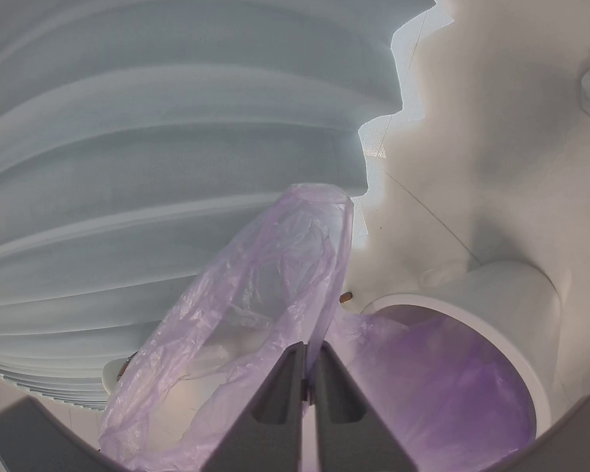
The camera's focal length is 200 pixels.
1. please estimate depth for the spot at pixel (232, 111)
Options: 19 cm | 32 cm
32 cm
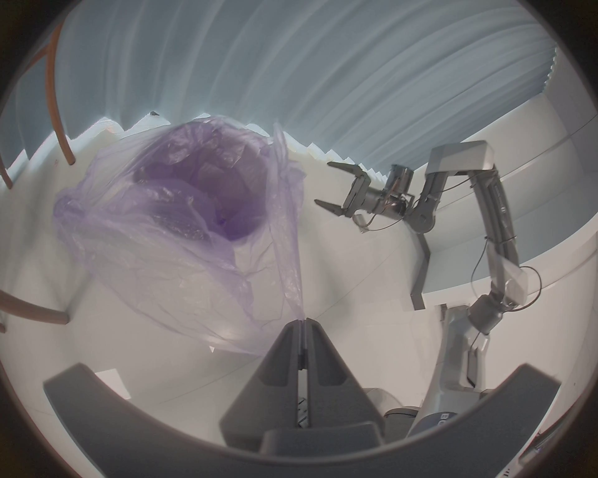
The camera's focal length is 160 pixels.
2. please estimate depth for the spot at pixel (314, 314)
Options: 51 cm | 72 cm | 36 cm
51 cm
